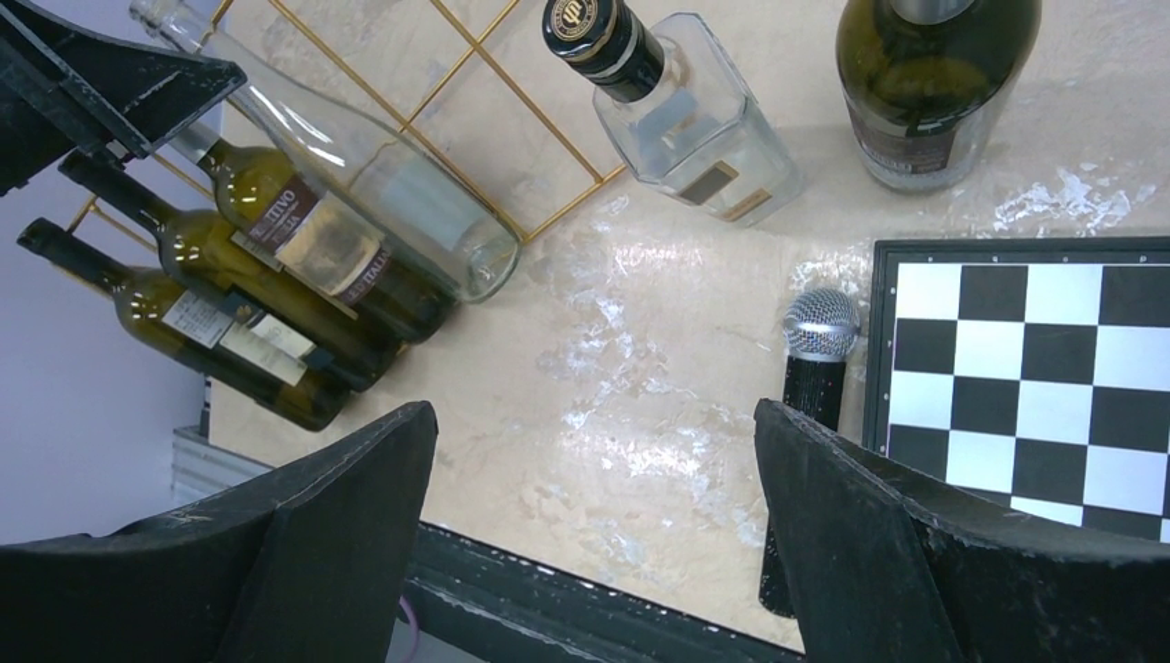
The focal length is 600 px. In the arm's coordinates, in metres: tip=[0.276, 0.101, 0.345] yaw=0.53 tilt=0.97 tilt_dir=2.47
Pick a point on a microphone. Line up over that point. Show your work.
Microphone: pixel (823, 318)
Spot straight below the gripper: (804, 402)
Gap right in the picture ≈ 0.020 m
Gap up in the picture ≈ 0.056 m
Picture right, in the arm's axes = (cos(yaw), sin(yaw)) = (cos(0.53), sin(0.53)) = (0.863, 0.506)
Picture up, in the arm's axes = (-sin(yaw), cos(yaw)) = (-0.506, 0.863)
Move = gap right · picture right + gap up · picture up = 0.020 · (0.863, 0.506) + 0.056 · (-0.506, 0.863) = (-0.011, 0.058) m
Target = tip + move = (0.276, 0.101) + (-0.011, 0.058) = (0.265, 0.159) m
Distance to move = √((-0.011)² + 0.058²) = 0.059 m
Lined up before moving (within 0.02 m)? 0.059 ≥ 0.02, so no
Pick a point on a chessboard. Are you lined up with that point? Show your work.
Chessboard: pixel (1017, 392)
Spot straight below the gripper: (804, 402)
Gap right in the picture ≈ 0.130 m
Gap up in the picture ≈ 0.008 m
Picture right, in the arm's axes = (cos(yaw), sin(yaw)) = (cos(0.53), sin(0.53)) = (0.863, 0.506)
Picture up, in the arm's axes = (-sin(yaw), cos(yaw)) = (-0.506, 0.863)
Move = gap right · picture right + gap up · picture up = 0.130 · (0.863, 0.506) + 0.008 · (-0.506, 0.863) = (0.108, 0.073) m
Target = tip + move = (0.276, 0.101) + (0.108, 0.073) = (0.384, 0.174) m
Distance to move = √(0.108² + 0.073²) = 0.130 m
Lined up (within 0.02 m)? 0.130 ≥ 0.02, so no
